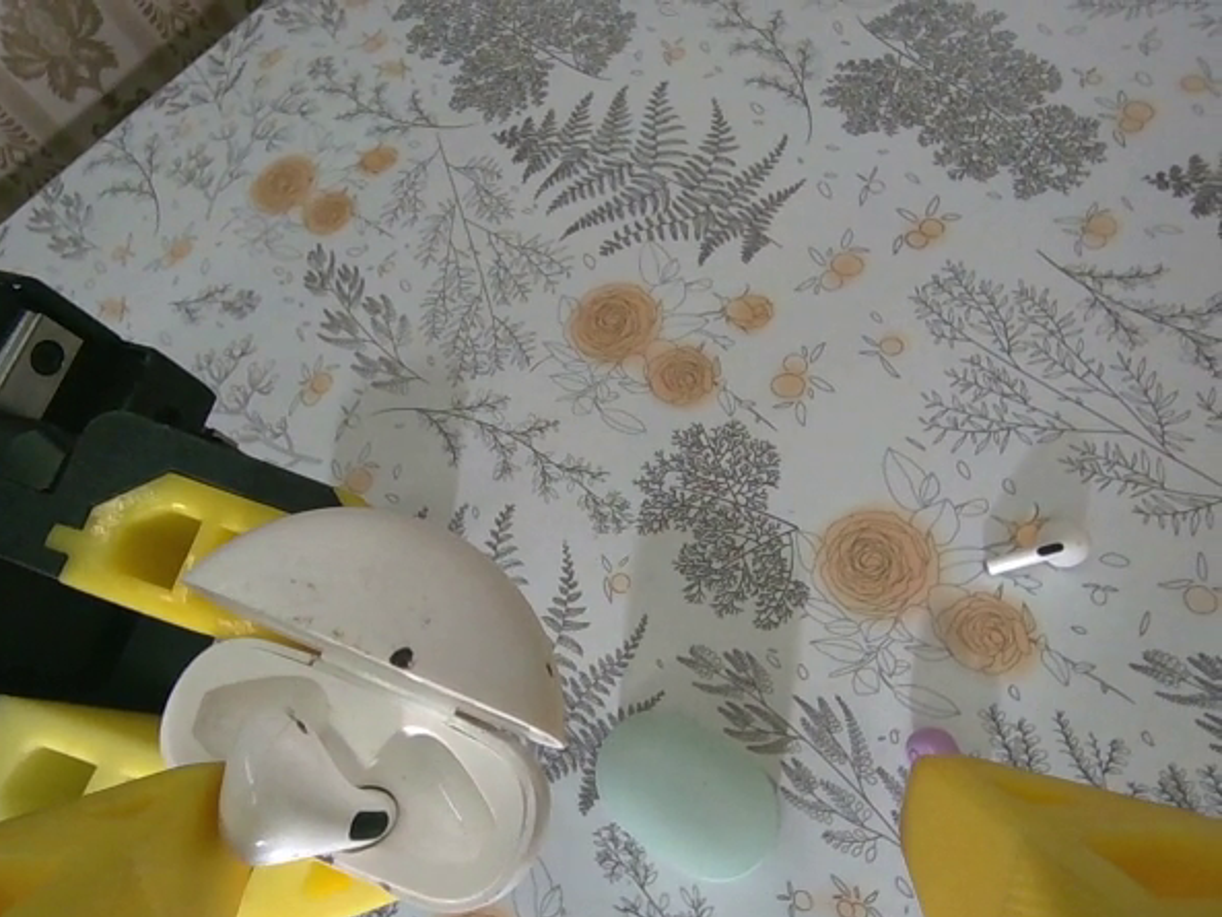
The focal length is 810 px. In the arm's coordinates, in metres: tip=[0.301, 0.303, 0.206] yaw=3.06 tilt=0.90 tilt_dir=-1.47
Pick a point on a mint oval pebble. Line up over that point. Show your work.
Mint oval pebble: pixel (687, 794)
Where the gripper would land: (580, 801)
Offset right in the image ≈ -0.003 m
Offset up in the image ≈ 0.014 m
Image right, in the arm's axes = (cos(yaw), sin(yaw)) = (cos(3.06), sin(3.06)) = (-0.997, 0.082)
Image up, in the arm's axes = (-sin(yaw), cos(yaw)) = (-0.082, -0.997)
Move = offset right * image right + offset up * image up = -0.003 * (-0.997, 0.082) + 0.014 * (-0.082, -0.997) = (0.002, -0.014) m
New position = tip + move = (0.301, 0.303) + (0.002, -0.014) = (0.303, 0.289) m
Length of the move = sqrt(0.002^2 + (-0.014)^2) = 0.014 m
Lined up already (within 0.02 m)? 0.014 < 0.02, so yes
